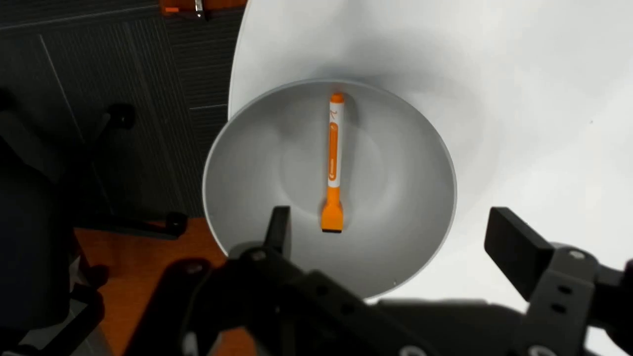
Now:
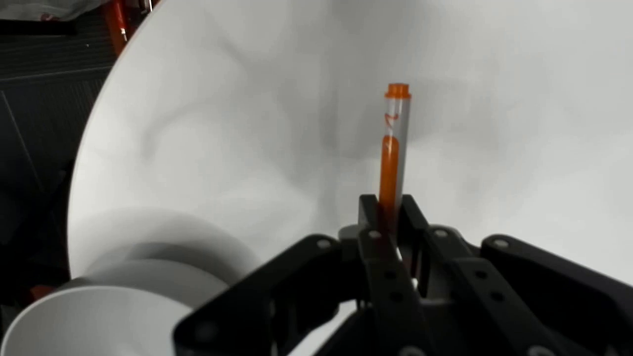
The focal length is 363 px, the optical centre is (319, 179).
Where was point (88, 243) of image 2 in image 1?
[250, 86]
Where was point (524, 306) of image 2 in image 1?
on the gripper
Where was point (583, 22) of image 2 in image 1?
out of view
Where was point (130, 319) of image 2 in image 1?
[285, 165]
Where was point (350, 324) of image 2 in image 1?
on the gripper
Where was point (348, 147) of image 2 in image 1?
out of view
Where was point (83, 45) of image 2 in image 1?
out of view
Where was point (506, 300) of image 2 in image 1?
on the gripper
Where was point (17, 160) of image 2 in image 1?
[56, 108]
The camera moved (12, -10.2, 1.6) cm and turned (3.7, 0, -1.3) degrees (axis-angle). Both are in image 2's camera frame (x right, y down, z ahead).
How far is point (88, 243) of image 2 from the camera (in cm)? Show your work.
Match in image 1: (250, 86)
Lens distortion: small
With the camera's turn undone = (250, 86) rotated by (-3.7, 0, 1.3) degrees = (253, 109)
Parallax in x = 253 - 88 = 165 px
Pixels from centre = 253 - 319 = -66 px
Depth = (focal length * move right - pixels from centre * move ahead) / parallax = (363 * 12 - (-66) * 1.6) / 165 = (4356 - (-105.6)) / 165 = 4461.6 / 165 = 27.0 cm
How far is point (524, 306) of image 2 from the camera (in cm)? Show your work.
Match in image 1: it moves with the camera, so can't triangulate
Estimated depth ≈ 8.5 cm
